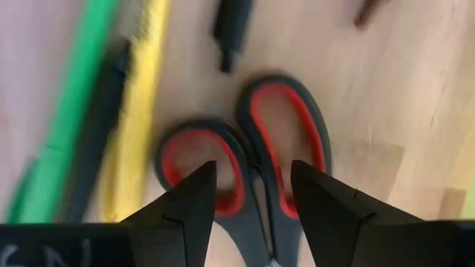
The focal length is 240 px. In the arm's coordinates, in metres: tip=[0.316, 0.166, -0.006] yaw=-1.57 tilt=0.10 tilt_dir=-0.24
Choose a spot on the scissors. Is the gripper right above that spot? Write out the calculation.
Scissors: at (254, 162)
Going straight down, the gripper lands at: (260, 174)
Error right in the image ≈ -0.003 m
Error up in the image ≈ 0.005 m
Image right, in the arm's axes = (cos(yaw), sin(yaw)) = (cos(-1.57), sin(-1.57)) = (0.001, -1.000)
Image up, in the arm's axes = (-sin(yaw), cos(yaw)) = (1.000, 0.001)
Move = error right × image right + error up × image up = -0.003 × (0.001, -1.000) + 0.005 × (1.000, 0.001) = (0.005, 0.003) m
Goal = tip + move = (0.316, 0.166) + (0.005, 0.003) = (0.321, 0.169) m
Length of the move = √(0.005² + 0.003²) = 0.006 m
Lined up (within 0.02 m)? 0.006 < 0.02, so yes
